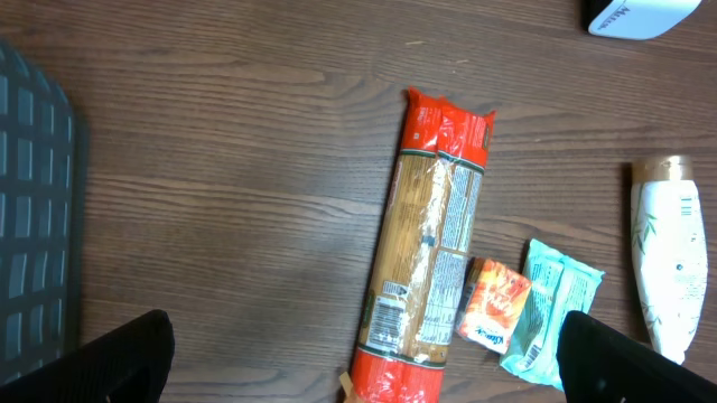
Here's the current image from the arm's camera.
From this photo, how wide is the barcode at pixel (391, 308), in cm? about 3 centimeters
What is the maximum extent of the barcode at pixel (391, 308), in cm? about 4 centimeters
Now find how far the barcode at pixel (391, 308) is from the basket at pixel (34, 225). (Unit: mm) about 272 millimeters
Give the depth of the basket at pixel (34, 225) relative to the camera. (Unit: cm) about 25 centimeters
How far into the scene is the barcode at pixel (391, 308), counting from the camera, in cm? about 32 centimeters
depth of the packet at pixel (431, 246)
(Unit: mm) about 319 millimeters
